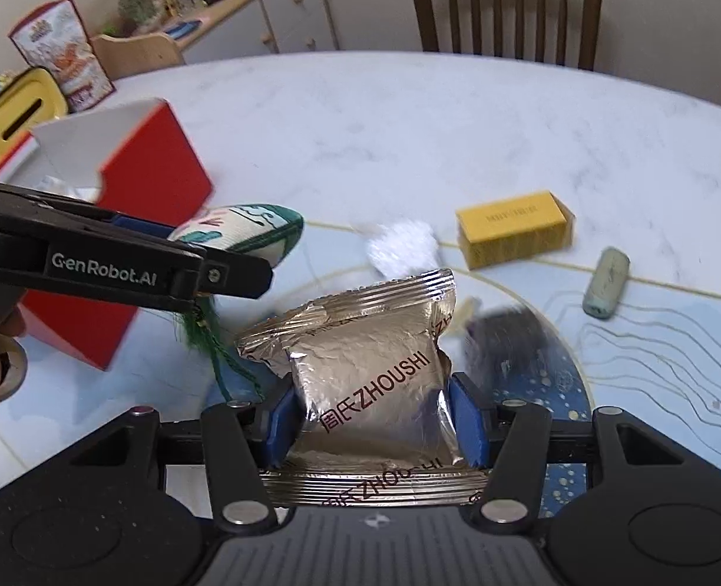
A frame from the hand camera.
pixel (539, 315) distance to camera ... 26.3 cm
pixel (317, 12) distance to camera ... 102.1 cm
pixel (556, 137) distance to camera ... 35.6 cm
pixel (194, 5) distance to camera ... 83.8 cm
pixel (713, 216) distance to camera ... 27.2 cm
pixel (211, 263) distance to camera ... 16.0 cm
